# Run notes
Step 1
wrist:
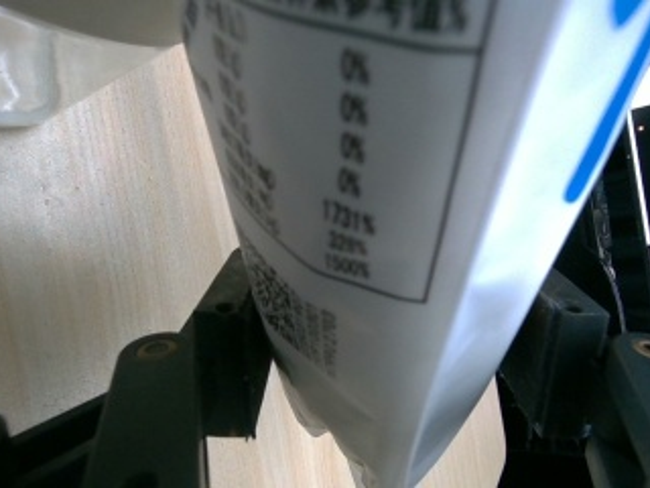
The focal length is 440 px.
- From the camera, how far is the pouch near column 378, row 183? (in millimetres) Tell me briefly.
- The depth is 41 mm.
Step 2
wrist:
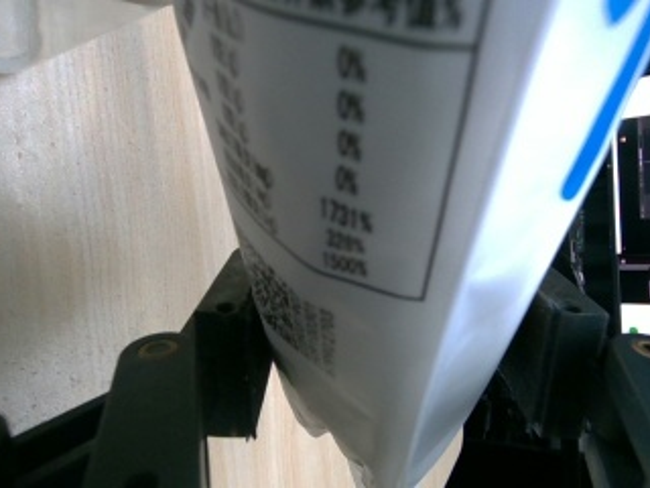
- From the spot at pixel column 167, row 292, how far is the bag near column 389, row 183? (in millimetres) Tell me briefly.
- My estimate is 152 mm.
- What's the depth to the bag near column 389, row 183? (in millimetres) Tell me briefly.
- 42 mm, roughly.
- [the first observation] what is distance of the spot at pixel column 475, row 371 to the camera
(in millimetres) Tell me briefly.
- Approximately 64 mm.
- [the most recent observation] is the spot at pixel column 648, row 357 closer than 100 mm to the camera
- Yes
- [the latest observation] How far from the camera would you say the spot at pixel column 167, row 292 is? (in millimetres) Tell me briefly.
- I'd estimate 176 mm.
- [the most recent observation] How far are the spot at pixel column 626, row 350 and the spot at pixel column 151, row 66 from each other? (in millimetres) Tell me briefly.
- Close to 181 mm.
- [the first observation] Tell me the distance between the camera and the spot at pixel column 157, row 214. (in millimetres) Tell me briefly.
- I'd say 170 mm.
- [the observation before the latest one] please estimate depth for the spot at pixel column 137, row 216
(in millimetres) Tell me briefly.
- Approximately 163 mm.
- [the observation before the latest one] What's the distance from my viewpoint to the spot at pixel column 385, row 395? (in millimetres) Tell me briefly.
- It's 64 mm away.
